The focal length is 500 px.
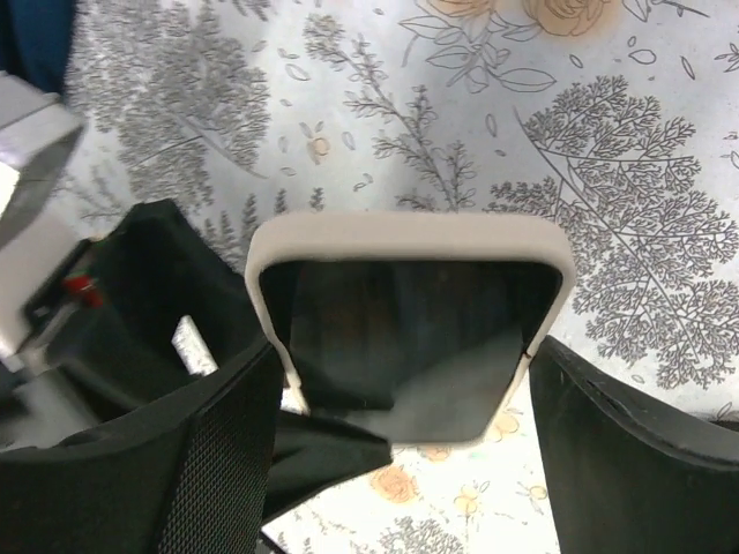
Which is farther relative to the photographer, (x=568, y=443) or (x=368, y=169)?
(x=368, y=169)

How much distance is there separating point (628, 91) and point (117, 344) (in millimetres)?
190

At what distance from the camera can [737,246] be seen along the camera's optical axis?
17.2 cm

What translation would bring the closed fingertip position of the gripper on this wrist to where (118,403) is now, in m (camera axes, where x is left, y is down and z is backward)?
(0.086, 0.017, -0.005)

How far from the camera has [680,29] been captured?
0.518ft

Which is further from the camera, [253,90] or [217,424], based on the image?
[253,90]

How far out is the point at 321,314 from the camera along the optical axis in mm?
114

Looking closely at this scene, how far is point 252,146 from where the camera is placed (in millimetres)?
241

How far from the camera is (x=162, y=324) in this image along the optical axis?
0.21 metres

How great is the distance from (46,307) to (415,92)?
152 mm

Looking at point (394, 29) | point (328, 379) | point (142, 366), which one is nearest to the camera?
point (328, 379)

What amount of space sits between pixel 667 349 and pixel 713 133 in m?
0.09

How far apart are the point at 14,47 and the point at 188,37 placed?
9.3 cm

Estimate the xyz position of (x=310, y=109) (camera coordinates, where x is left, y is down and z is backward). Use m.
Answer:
(0.026, -0.074, -0.222)

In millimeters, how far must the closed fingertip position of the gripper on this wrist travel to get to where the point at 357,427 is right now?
38

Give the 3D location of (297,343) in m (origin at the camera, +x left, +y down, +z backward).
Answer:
(0.017, 0.016, -0.125)

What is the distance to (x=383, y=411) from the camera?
15.6cm

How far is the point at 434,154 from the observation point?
0.21 metres

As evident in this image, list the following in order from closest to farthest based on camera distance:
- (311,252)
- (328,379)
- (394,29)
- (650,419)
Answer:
(650,419) → (311,252) → (328,379) → (394,29)

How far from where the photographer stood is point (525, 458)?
0.791 feet

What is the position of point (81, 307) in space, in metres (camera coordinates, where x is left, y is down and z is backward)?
(0.091, 0.010, -0.166)

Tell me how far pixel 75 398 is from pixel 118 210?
0.17 meters

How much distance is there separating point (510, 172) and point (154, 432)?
162 millimetres

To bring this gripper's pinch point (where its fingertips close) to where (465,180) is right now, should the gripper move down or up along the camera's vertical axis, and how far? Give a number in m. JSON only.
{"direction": "up", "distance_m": 0.060}

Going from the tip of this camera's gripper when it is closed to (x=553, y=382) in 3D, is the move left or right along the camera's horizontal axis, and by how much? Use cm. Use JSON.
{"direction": "right", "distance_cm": 2.7}

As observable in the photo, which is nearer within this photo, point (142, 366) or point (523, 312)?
point (523, 312)

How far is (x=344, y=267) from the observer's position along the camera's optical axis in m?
0.10
